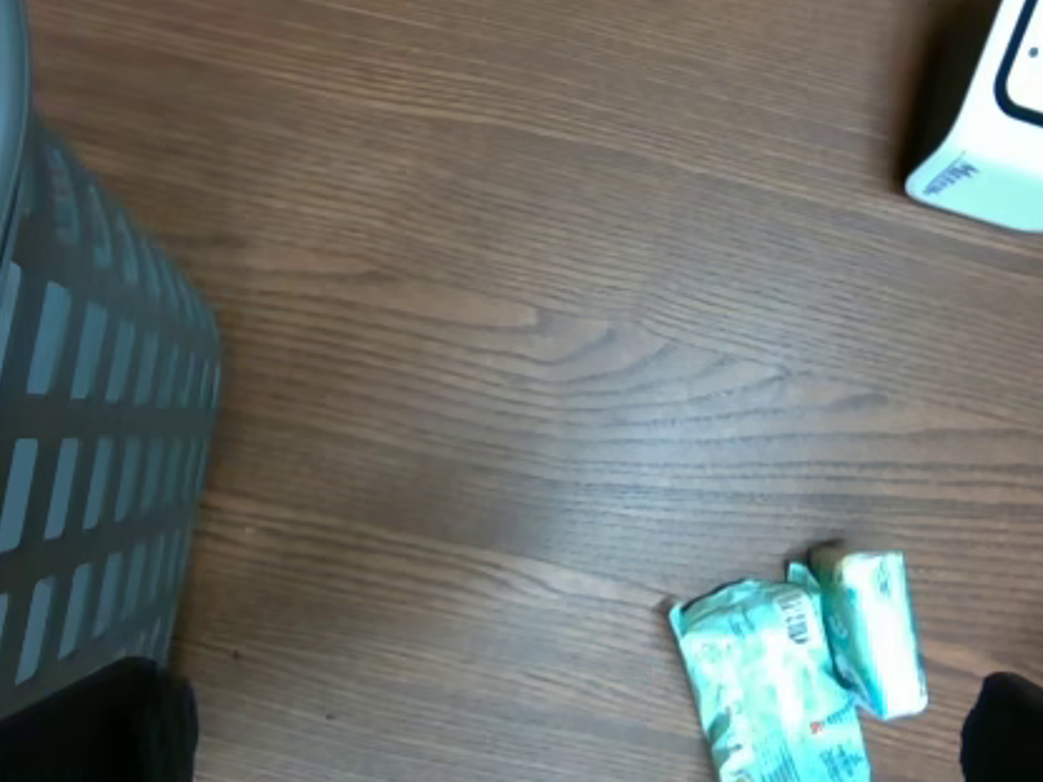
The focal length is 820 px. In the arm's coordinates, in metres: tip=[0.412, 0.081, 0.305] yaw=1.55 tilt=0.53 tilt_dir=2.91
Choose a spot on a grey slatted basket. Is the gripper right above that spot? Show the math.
Grey slatted basket: at (41, 595)
Going straight down, the gripper lands at: (495, 525)
Error right in the picture ~ -0.119 m
Error up in the picture ~ -0.005 m
Picture right, in the arm's axes = (cos(yaw), sin(yaw)) = (cos(1.55), sin(1.55)) = (0.021, 1.000)
Picture up, in the arm's axes = (-sin(yaw), cos(yaw)) = (-1.000, 0.021)
Move = error right * picture right + error up * picture up = -0.119 * (0.021, 1.000) + (-0.005) * (-1.000, 0.021) = (0.003, -0.119) m
Goal = tip + move = (0.412, 0.081) + (0.003, -0.119) = (0.415, -0.038) m
Distance to move = sqrt(0.003**2 + (-0.119)**2) = 0.119 m
Lined up (within 0.02 m)? 0.119 >= 0.02, so no
